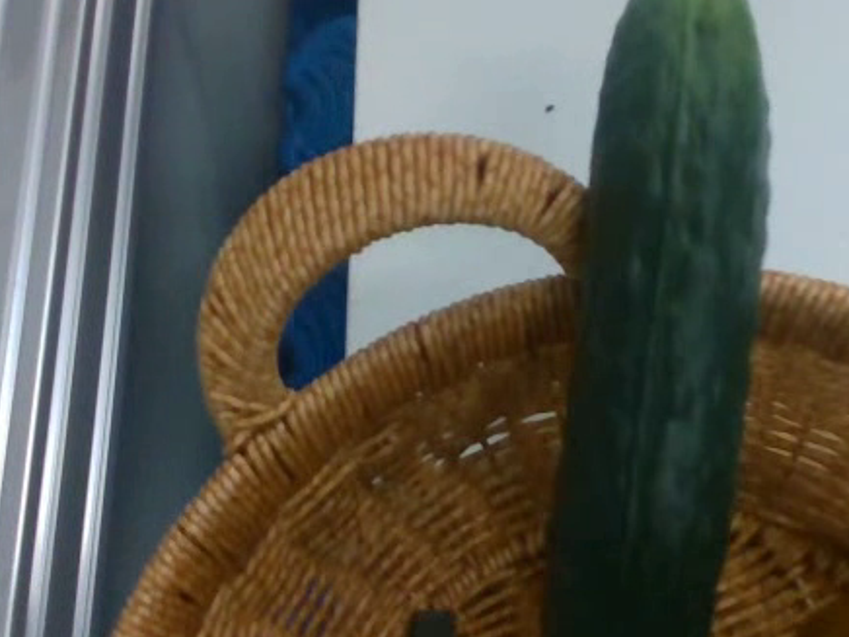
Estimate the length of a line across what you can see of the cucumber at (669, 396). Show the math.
Physical size ≈ 3.6 cm
Edges: (571, 386), (743, 405)
Size in the image = sqrt((743 - 571)^2 + (405 - 386)^2) = 173 px
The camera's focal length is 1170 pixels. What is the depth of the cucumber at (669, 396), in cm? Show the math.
Distance = focal length * physical size / size in the image = 1170 * 3.6 / 173 = 24.3 cm
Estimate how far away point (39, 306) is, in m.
0.45
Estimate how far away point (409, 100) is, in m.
0.43
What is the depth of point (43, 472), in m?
0.44
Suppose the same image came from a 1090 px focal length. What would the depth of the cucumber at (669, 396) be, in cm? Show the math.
Distance = focal length * physical size / size in the image = 1090 * 3.6 / 173 = 22.7 cm
